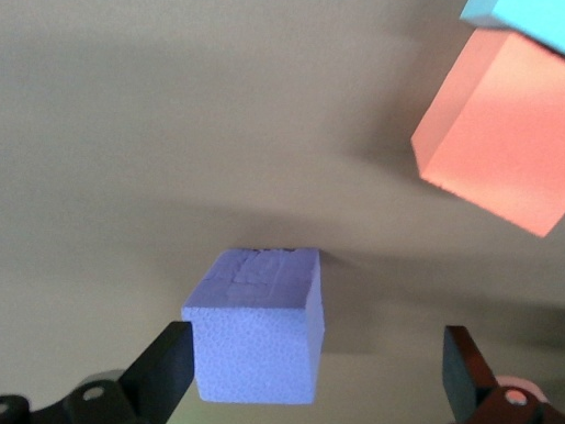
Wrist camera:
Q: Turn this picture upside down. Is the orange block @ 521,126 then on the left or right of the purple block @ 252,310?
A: left
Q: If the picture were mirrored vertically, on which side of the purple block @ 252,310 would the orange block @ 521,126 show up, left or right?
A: right
